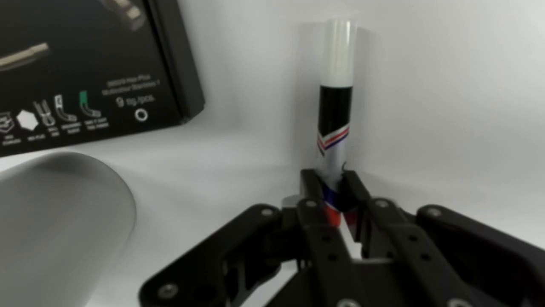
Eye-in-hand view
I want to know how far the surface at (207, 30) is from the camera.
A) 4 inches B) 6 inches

B

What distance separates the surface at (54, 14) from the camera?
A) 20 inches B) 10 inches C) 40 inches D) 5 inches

D

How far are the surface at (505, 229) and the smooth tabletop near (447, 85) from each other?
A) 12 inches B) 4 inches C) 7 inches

B

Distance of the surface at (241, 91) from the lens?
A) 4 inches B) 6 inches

B

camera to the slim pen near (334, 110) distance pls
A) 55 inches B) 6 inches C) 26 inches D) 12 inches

B

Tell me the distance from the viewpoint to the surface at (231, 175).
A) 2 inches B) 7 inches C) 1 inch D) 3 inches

B

